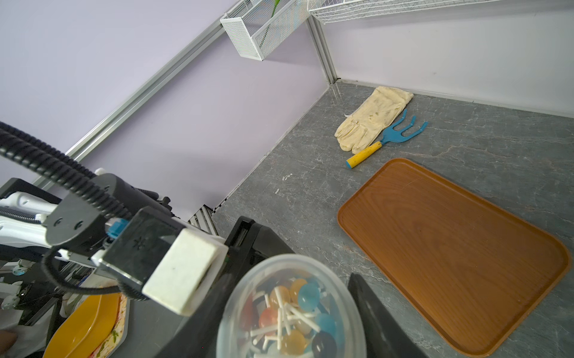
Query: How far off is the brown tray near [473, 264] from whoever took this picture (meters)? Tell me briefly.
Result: 0.333 meters, roughly.
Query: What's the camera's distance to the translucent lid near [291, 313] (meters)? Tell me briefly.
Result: Close to 0.081 meters.
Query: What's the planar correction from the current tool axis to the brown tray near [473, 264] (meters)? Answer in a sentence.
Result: It's 0.304 meters right and 0.186 meters down in the gripper's frame.
